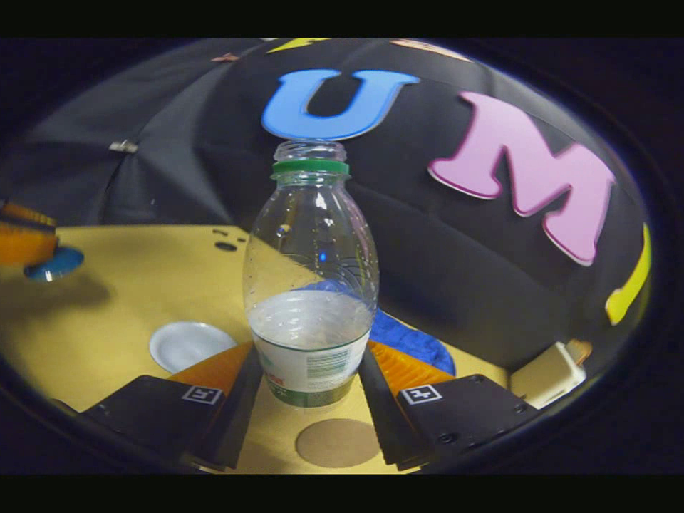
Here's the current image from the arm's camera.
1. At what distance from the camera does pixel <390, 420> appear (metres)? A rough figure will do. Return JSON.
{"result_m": 0.06}
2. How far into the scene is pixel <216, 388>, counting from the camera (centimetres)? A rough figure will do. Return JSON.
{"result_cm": 7}
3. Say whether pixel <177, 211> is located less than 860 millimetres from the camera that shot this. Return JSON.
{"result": true}
